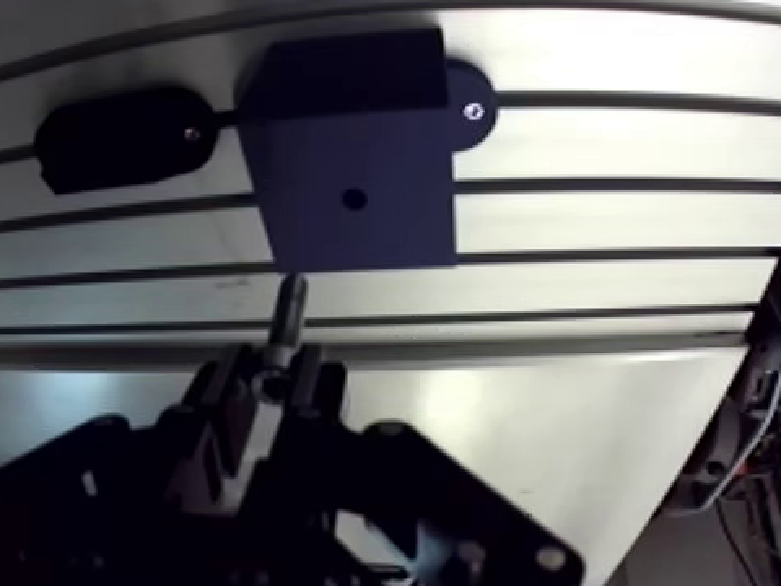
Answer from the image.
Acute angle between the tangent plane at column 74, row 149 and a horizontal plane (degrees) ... 38
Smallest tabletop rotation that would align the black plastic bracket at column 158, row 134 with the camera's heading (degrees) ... 86
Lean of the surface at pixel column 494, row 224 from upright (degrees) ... 90
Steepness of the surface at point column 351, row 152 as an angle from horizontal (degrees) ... 0
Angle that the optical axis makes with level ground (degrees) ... 43
